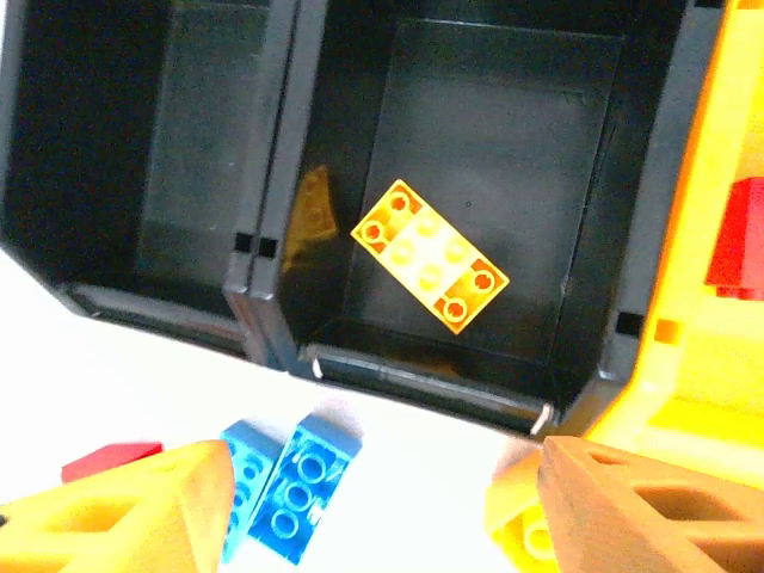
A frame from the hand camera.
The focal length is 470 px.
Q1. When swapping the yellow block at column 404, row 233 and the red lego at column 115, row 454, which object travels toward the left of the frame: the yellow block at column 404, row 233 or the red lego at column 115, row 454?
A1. the yellow block

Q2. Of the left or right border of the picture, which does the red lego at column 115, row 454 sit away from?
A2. right

